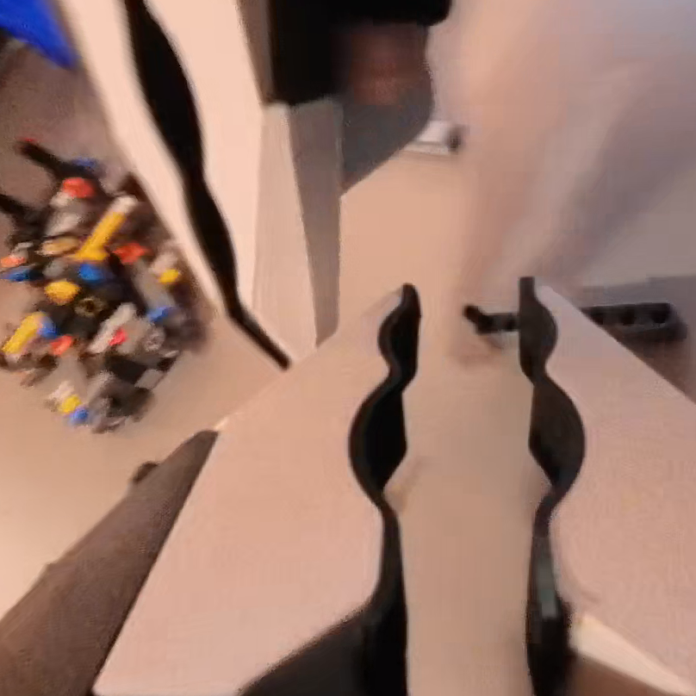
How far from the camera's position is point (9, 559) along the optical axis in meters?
0.285

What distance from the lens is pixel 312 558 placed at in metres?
0.077

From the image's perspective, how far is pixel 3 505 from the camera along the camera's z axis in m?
0.305

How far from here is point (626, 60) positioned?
0.206 meters

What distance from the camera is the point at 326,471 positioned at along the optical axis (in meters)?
0.088

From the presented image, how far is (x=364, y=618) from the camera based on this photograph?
69mm
